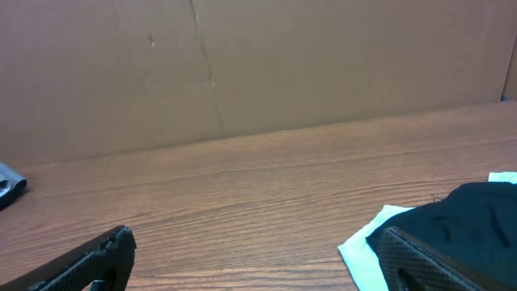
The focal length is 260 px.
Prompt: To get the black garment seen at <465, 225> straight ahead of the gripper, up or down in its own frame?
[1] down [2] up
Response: 1

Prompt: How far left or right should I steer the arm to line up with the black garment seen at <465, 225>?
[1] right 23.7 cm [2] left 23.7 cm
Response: 1

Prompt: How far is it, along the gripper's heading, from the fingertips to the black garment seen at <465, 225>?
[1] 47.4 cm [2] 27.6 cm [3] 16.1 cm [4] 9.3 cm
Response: 3

